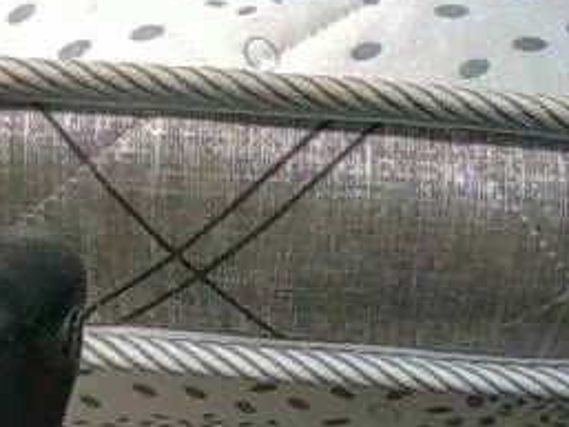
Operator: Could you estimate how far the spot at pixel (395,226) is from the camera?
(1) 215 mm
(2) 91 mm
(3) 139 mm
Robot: (1)
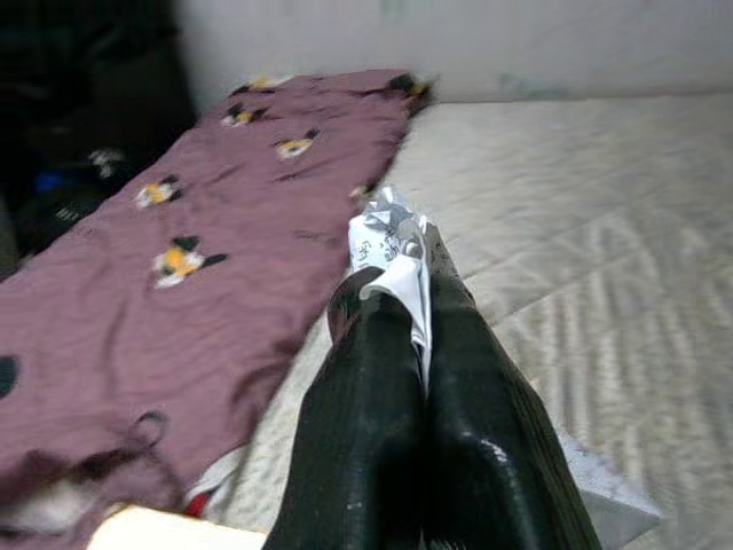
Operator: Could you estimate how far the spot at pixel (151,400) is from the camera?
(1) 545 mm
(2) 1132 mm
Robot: (1)
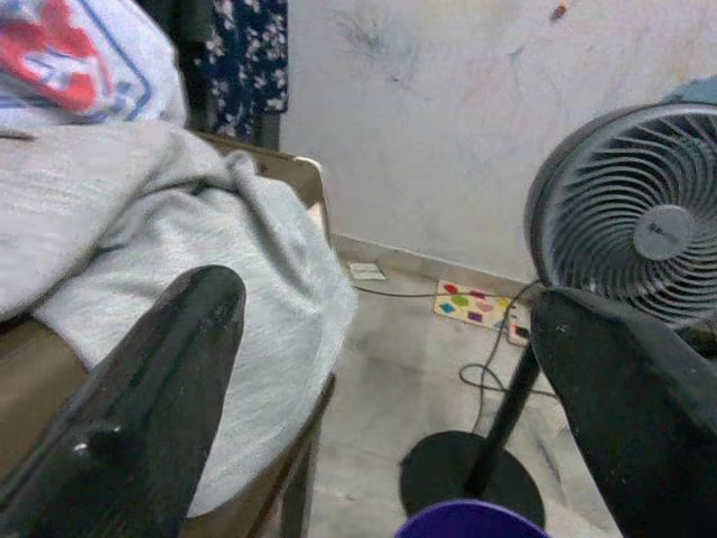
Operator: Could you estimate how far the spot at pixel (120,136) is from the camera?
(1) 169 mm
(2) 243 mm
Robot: (2)
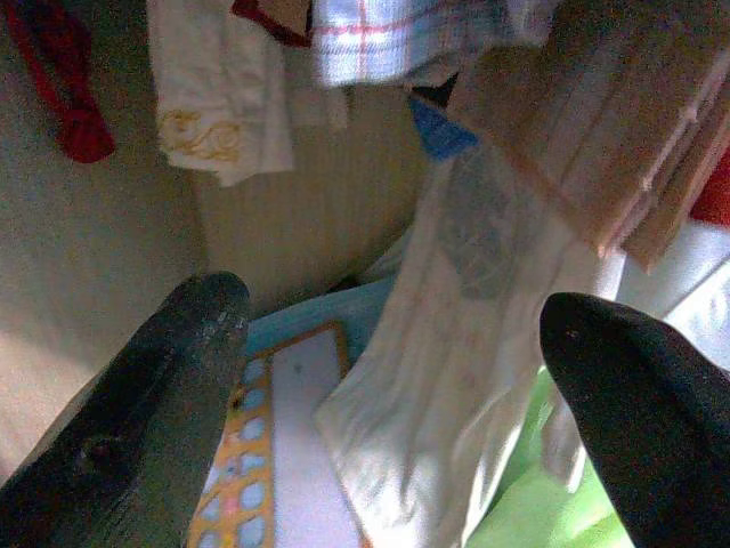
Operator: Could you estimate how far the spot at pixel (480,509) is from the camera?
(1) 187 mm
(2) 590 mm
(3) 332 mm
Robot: (3)
